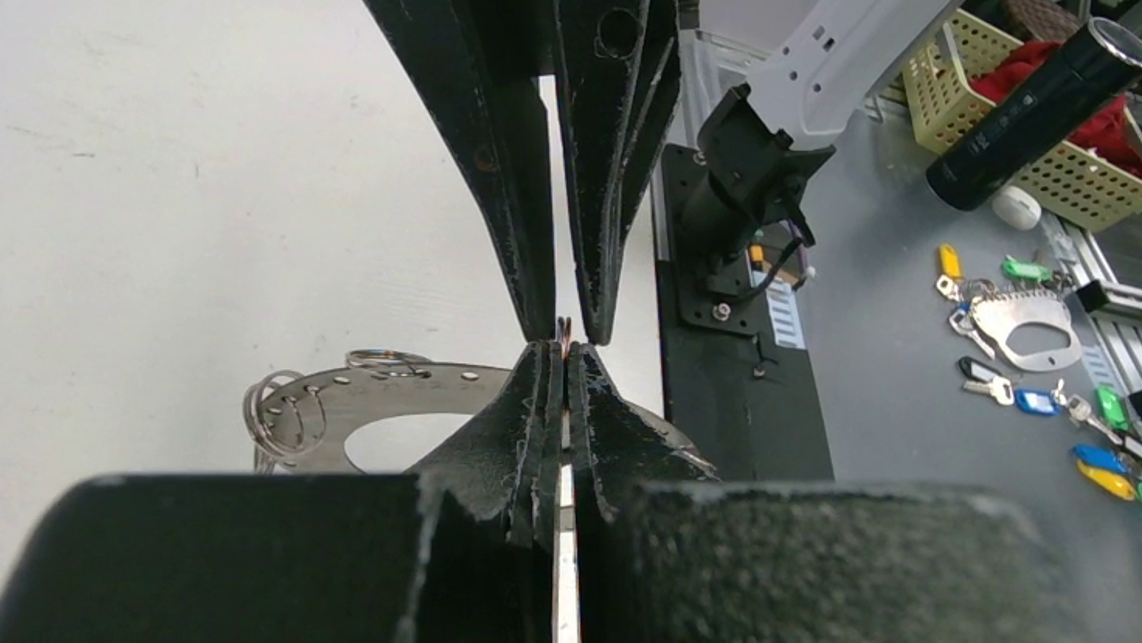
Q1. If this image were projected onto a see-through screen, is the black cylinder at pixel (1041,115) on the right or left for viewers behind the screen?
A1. left

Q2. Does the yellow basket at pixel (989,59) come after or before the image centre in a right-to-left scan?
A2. before

